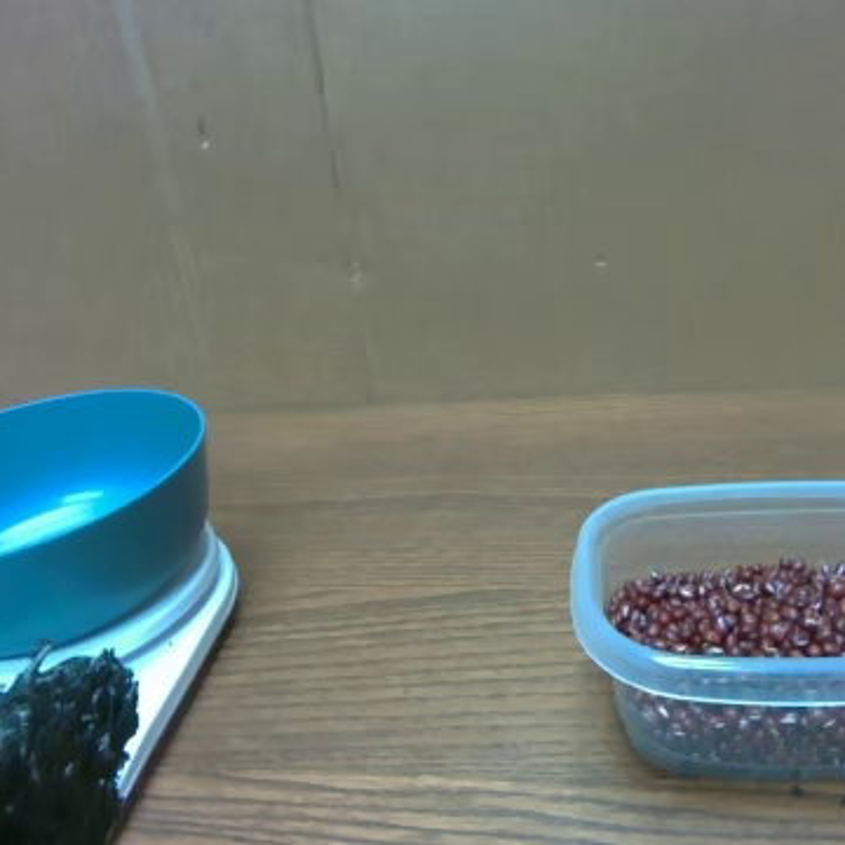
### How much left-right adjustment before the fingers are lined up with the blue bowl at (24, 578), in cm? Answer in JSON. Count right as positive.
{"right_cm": -19.2}

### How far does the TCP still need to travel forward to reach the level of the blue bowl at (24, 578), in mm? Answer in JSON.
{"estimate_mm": 172}

